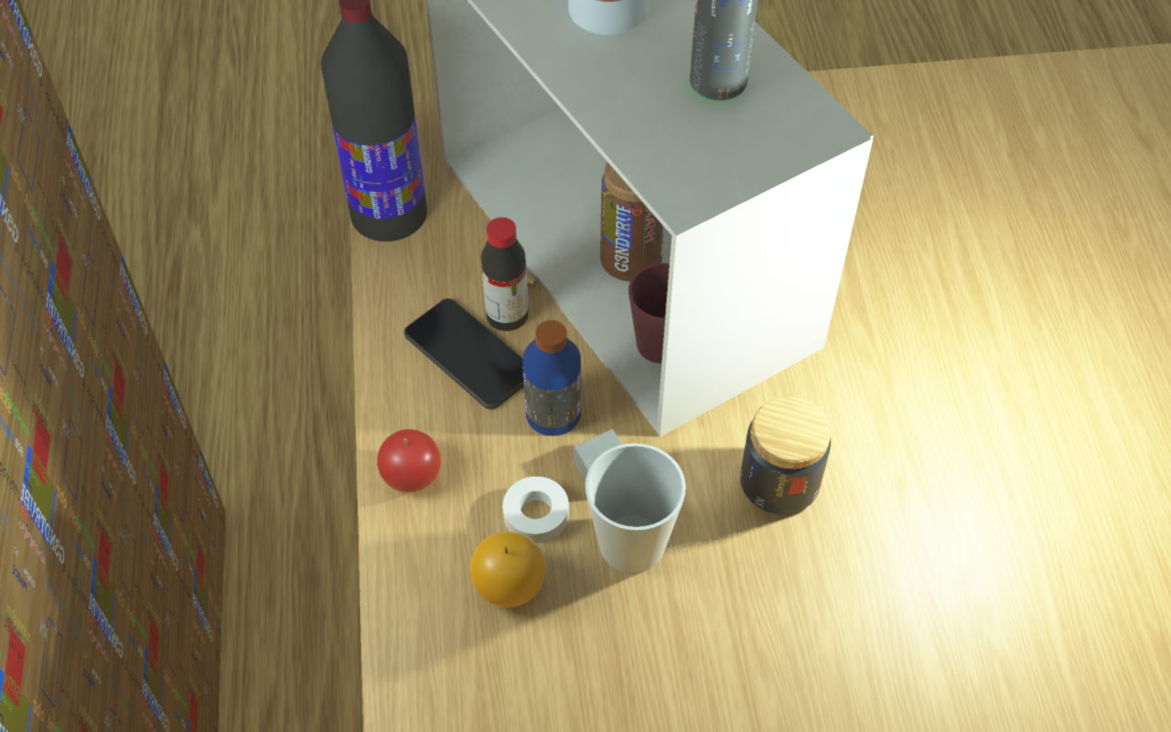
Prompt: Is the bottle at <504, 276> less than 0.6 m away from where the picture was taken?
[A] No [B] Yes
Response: A

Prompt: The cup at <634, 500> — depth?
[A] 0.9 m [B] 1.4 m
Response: B

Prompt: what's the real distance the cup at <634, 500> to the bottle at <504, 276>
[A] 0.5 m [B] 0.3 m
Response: B

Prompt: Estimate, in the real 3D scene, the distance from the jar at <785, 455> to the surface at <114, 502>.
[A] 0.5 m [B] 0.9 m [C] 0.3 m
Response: B

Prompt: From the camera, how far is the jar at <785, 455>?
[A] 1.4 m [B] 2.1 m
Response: A

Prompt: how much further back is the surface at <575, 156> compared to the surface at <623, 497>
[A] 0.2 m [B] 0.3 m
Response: B

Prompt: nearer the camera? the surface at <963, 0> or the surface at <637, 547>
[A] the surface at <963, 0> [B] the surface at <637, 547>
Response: B

